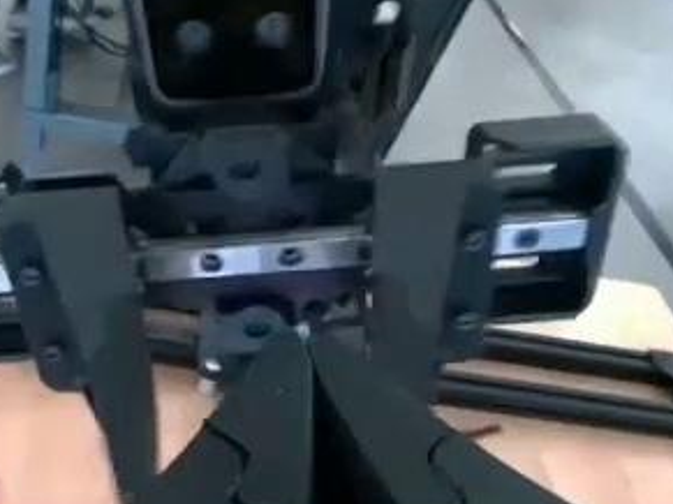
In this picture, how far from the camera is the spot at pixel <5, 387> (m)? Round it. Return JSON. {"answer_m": 0.47}
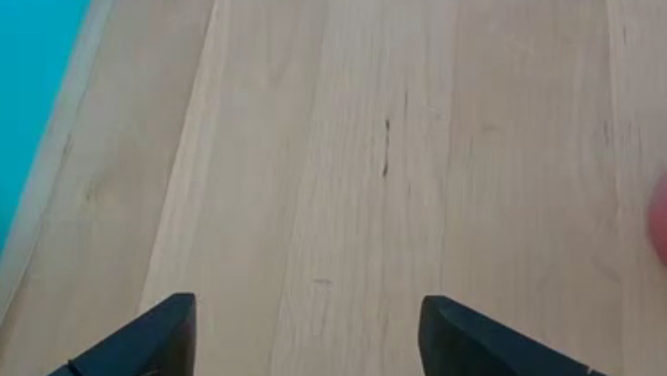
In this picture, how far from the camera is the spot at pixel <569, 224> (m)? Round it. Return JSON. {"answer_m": 0.18}
